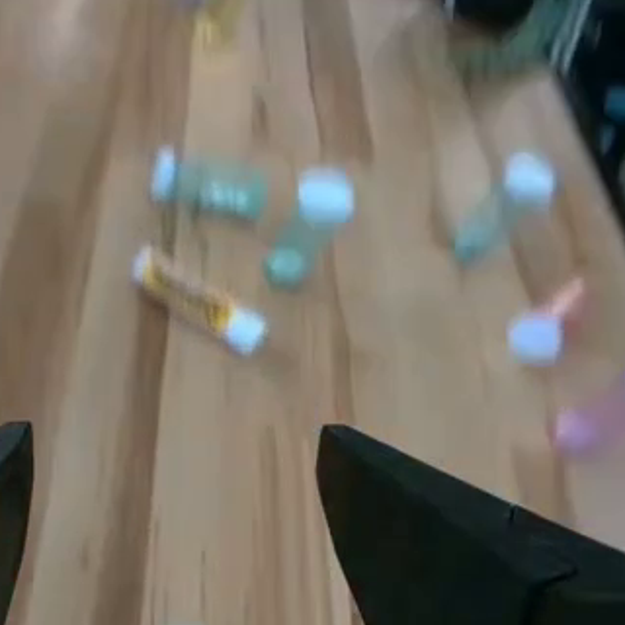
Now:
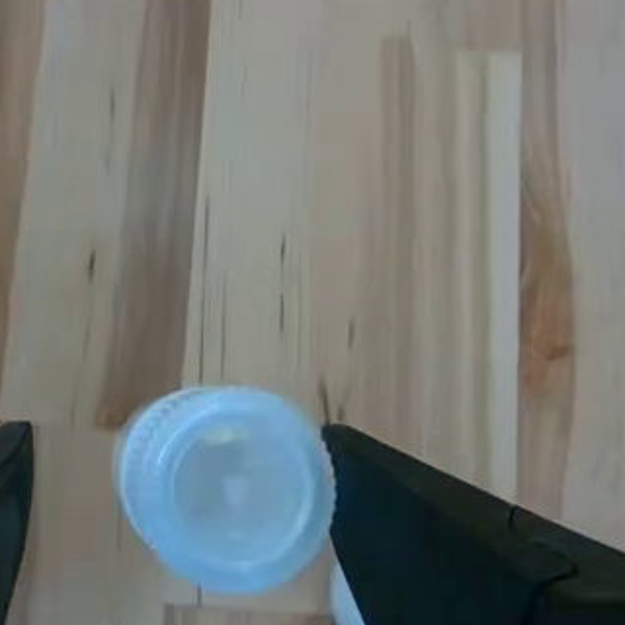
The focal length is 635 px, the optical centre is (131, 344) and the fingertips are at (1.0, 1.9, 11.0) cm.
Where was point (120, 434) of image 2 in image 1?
out of view
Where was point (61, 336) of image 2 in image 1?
[63, 605]
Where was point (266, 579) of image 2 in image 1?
out of view
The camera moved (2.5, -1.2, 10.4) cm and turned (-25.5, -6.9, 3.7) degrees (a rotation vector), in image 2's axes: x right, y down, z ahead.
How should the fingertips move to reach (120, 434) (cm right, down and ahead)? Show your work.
Match in image 1: out of view, so can't triangulate
Depth by eye ≈ 15.8 cm
Right of the camera = (x - centre x) · depth / focal length = (120 - 131) · 15.8 / 635 = -0.3 cm
Down from the camera = (y - centre y) · depth / focal length = (434 - 344) · 15.8 / 635 = 2.2 cm
From the fingertips = (right, down, depth) - fingertips = (-0.3, 2.2, 15.8) - (1.0, 1.9, 11.0) = (-1.3, 0.3, 4.8) cm
Between the fingers? no
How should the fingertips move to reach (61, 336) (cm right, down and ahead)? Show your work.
Match in image 1: (63, 605)
Lens distortion: small
Corrected for the turn = (63, 605) rotated by (25.5, 6.9, -3.7) degrees = (150, 309)
Parallax in x = 150 - 61 = 89 px
Pixels from centre = 150 - 131 = 19 px
Depth = (focal length · move right - pixels from centre · move ahead) / parallax = (635 · 2.5 - 19 · 10.4) / 89 = (1587.5 - 197.6) / 89 = 1389.9 / 89 = 15.6 cm
Right of the camera = (x - centre x) · depth / focal length = (61 - 131) · 15.6 / 635 = -1.7 cm
Down from the camera = (y - centre y) · depth / focal length = (336 - 344) · 15.6 / 635 = -0.2 cm
From the fingertips = (right, down, depth) - fingertips = (-1.7, -0.2, 15.6) - (1.0, 1.9, 11.0) = (-2.7, -2.1, 4.6) cm
Between the fingers? no
